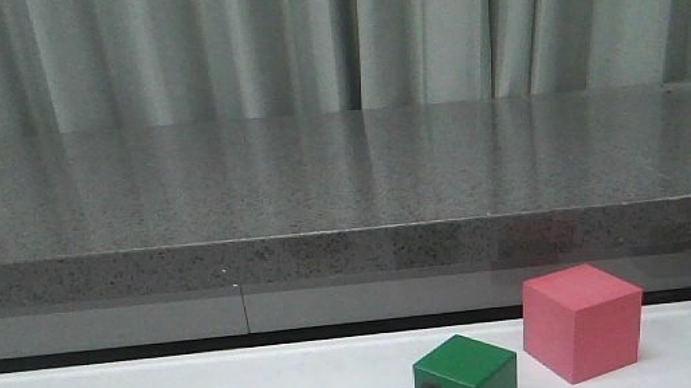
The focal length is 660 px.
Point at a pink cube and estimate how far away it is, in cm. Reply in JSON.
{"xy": [580, 310], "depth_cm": 44.9}
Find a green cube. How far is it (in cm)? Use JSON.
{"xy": [470, 369], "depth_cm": 40.7}
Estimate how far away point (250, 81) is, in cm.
110.5
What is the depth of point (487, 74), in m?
1.128
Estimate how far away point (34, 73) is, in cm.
109.1
